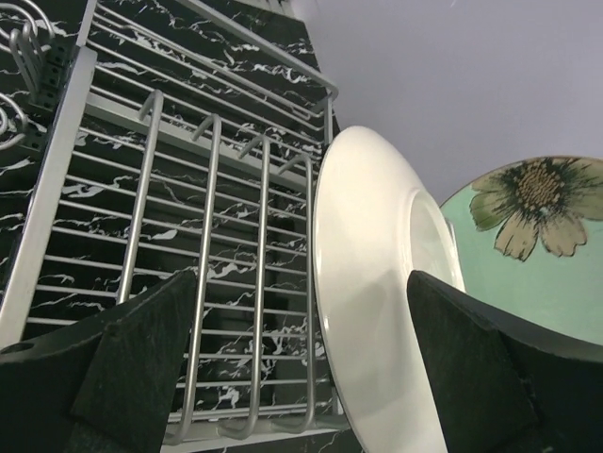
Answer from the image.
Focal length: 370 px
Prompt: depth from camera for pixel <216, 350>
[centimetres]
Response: Roughly 38.7 cm

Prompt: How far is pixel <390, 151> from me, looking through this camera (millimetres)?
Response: Roughly 210 mm

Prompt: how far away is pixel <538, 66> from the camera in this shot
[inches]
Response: Roughly 15.9 in

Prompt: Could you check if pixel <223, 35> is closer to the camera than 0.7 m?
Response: Yes

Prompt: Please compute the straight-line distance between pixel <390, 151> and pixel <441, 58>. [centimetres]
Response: Roughly 35.3 cm

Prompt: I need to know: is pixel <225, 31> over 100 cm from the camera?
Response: No

